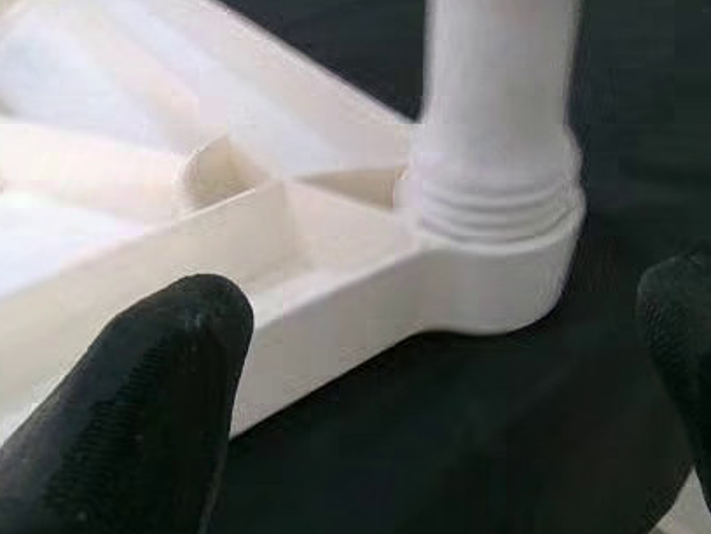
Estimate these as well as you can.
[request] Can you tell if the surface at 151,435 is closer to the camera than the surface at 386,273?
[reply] Yes.
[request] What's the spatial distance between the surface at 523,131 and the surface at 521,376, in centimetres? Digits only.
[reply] 7.5
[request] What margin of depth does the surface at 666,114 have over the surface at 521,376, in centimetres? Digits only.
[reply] 11.9
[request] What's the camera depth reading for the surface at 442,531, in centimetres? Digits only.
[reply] 19.9
